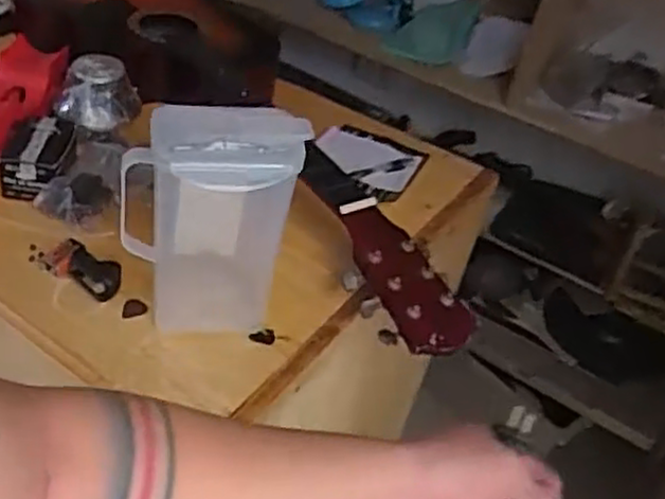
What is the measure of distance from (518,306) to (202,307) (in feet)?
4.427

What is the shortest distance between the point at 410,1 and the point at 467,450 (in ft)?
5.142

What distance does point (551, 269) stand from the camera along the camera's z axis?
1920 mm

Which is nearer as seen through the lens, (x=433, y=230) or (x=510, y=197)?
(x=433, y=230)

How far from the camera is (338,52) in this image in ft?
6.367

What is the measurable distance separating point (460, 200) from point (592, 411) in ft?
2.958

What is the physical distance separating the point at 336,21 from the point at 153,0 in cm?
83.8

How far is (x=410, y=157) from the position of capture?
3.476 feet

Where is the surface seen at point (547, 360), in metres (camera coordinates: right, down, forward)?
(0.475, 0.249, 1.844)

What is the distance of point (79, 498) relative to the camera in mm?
402

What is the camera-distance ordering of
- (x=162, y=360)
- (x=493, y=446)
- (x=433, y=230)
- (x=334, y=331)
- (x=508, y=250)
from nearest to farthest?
(x=493, y=446) < (x=162, y=360) < (x=334, y=331) < (x=433, y=230) < (x=508, y=250)

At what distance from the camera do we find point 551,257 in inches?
76.15

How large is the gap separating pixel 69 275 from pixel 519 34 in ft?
4.309

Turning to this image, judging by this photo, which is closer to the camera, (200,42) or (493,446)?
(493,446)

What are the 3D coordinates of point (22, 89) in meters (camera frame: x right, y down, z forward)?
(-0.395, -0.204, 0.910)

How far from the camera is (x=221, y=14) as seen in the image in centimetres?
113.3

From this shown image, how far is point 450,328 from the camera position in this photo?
0.758m

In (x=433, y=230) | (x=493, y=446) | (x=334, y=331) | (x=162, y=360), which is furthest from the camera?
(x=433, y=230)

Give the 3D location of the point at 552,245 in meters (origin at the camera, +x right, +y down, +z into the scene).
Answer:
(0.511, -0.015, 1.924)

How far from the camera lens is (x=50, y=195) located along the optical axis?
0.826m

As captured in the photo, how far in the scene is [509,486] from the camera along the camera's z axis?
0.566 metres

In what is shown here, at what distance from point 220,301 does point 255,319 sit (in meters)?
0.041
